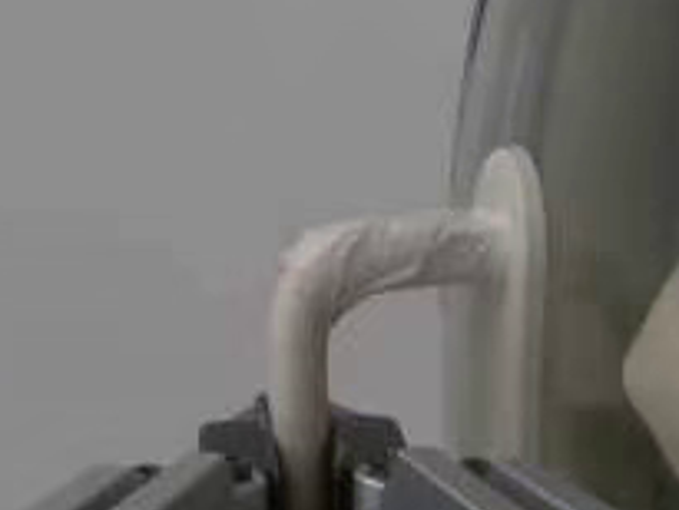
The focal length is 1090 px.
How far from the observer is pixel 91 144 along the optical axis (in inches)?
20.32

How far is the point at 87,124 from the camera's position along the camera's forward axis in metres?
0.514

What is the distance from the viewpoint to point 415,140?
0.545 metres

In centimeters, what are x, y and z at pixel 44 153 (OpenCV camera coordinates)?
(-14.3, -4.9, 51.3)

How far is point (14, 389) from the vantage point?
1.768ft

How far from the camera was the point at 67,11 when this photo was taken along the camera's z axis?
19.66 inches

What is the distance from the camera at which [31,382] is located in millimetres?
539

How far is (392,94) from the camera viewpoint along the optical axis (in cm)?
53.8

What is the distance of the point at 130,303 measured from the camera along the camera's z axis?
21.15 inches

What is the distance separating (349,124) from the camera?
0.536 m

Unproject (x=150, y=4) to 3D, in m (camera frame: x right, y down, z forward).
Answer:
(-0.091, -0.119, 0.507)
